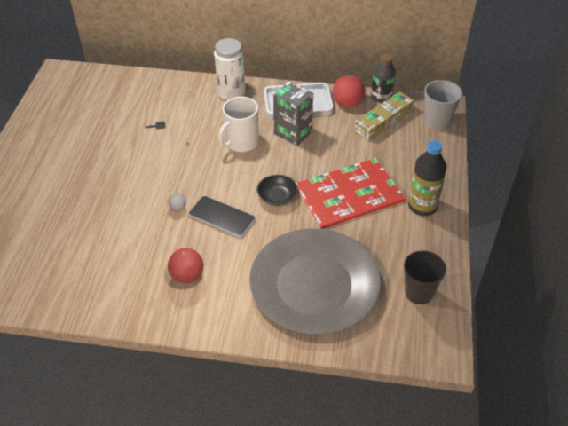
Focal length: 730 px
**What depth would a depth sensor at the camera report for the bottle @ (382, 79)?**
Roughly 1.83 m.

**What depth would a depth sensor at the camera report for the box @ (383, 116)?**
Roughly 1.80 m.

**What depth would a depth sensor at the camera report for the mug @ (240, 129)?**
Roughly 1.71 m.

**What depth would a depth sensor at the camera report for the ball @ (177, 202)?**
Roughly 1.61 m.

